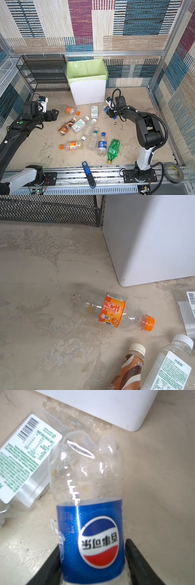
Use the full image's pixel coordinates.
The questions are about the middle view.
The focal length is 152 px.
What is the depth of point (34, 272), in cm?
36.1
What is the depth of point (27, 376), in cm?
27.6
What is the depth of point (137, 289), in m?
0.39
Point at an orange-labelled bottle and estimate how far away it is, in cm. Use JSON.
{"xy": [112, 313], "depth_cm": 29.2}
